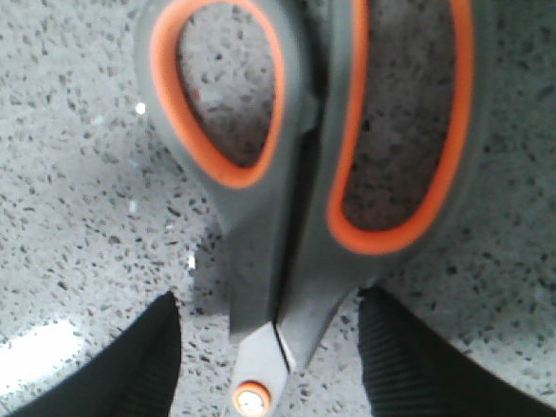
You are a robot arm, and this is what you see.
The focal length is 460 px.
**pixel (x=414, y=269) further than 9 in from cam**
No.

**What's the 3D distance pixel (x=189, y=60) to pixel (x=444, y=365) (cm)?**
8.7 cm.

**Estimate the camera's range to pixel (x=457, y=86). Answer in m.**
0.096 m.

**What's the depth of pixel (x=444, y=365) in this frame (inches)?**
3.1 in.

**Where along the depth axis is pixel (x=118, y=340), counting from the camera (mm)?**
90 mm.

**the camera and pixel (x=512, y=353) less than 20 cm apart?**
Yes.

